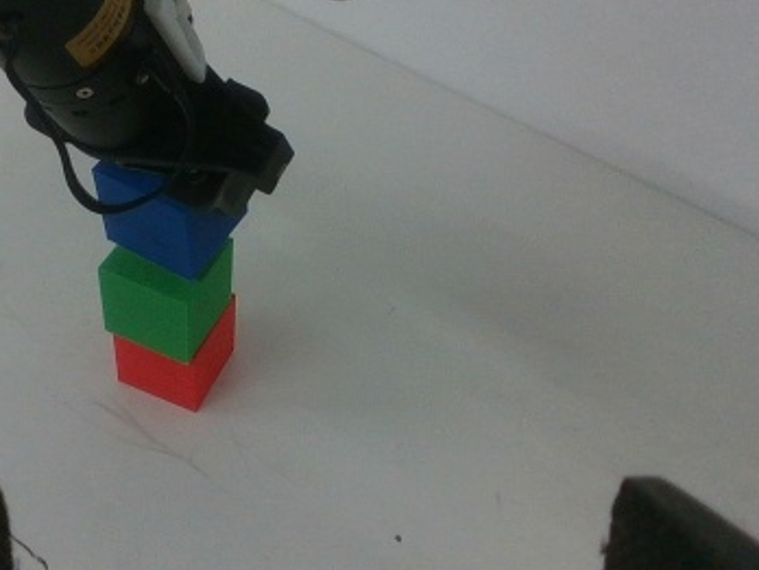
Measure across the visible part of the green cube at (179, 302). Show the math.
True size ≈ 6.5 cm
Edge pixels: (103, 307), (227, 300)
Size in pixels = √((227 - 103)² + (307 - 300)²) = 124 px
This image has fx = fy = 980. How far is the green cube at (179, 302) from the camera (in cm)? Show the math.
Distance = focal length · true size / size in pixels = 980 · 6.5 / 124 = 51.4 cm
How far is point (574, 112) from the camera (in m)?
0.710
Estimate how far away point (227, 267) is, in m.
0.508
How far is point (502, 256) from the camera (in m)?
0.655
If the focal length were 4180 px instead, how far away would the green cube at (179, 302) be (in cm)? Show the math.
Distance = focal length · true size / size in pixels = 4180 · 6.5 / 124 = 219.1 cm
